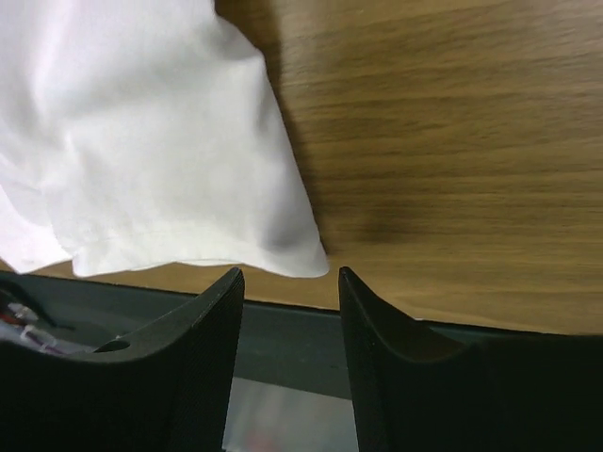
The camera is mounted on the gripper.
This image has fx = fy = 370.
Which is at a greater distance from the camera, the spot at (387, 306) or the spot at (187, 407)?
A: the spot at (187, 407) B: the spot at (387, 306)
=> B: the spot at (387, 306)
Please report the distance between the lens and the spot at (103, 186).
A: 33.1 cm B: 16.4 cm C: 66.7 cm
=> B: 16.4 cm
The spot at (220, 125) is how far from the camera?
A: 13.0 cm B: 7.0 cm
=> A: 13.0 cm
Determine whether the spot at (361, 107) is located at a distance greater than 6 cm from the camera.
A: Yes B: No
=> A: Yes
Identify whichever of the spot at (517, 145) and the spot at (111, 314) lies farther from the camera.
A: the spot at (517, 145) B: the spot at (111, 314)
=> B: the spot at (111, 314)
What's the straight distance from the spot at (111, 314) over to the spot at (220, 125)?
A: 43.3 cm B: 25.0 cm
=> B: 25.0 cm
